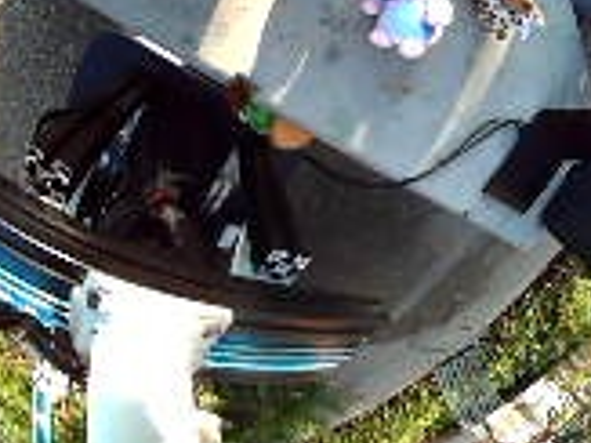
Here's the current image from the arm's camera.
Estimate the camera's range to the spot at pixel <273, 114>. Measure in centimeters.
Roughly 45.9 cm
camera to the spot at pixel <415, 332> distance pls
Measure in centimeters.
Roughly 249.9 cm
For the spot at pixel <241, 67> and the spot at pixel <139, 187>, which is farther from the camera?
The spot at pixel <139, 187>
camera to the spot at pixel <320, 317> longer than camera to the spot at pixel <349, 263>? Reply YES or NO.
NO
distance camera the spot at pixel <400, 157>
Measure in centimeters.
Roughly 44.0 cm
